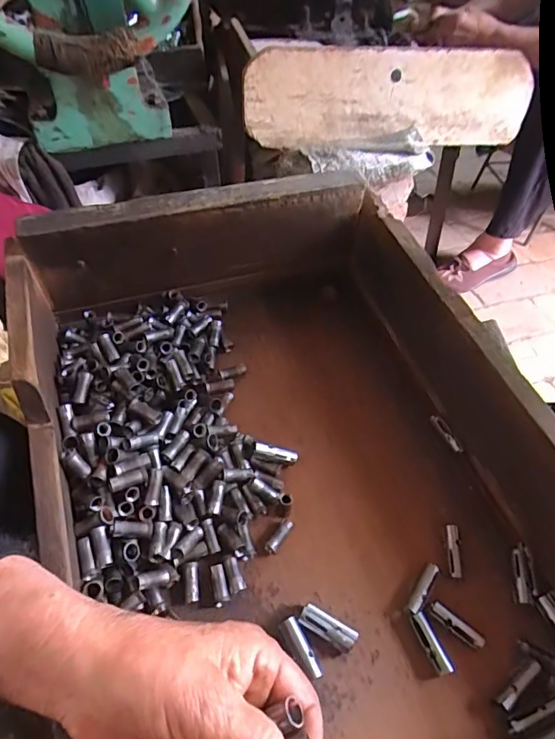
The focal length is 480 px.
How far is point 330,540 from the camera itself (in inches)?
14.11

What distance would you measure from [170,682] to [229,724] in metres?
0.029

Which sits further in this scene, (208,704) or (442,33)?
(442,33)

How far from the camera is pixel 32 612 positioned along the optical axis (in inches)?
8.46

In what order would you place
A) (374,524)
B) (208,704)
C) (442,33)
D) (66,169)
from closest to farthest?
(208,704)
(374,524)
(66,169)
(442,33)

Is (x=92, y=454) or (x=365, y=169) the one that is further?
(x=365, y=169)

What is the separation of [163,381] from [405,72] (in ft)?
2.378

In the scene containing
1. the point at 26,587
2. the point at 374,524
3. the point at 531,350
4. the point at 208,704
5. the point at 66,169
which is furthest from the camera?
the point at 531,350

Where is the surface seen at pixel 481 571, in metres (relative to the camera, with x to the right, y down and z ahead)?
(0.148, 0.146, 0.347)

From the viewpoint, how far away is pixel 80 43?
0.664m

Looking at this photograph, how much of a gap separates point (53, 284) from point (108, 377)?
108 millimetres

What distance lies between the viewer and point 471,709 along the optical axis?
0.296 m

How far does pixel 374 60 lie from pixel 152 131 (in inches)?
15.01

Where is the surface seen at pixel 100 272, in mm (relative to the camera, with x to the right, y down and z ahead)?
(-155, -85, 420)

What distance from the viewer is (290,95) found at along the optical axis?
79.5cm

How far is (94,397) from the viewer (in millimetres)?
371

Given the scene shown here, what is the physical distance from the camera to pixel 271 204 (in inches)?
16.68

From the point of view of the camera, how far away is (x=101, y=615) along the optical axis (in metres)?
0.222

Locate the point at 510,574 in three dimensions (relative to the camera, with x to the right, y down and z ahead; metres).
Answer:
(0.167, 0.147, 0.344)

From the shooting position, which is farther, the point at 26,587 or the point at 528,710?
the point at 528,710

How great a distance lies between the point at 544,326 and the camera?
113.2 centimetres

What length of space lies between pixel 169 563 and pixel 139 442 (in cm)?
8.6

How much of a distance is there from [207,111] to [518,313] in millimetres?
848
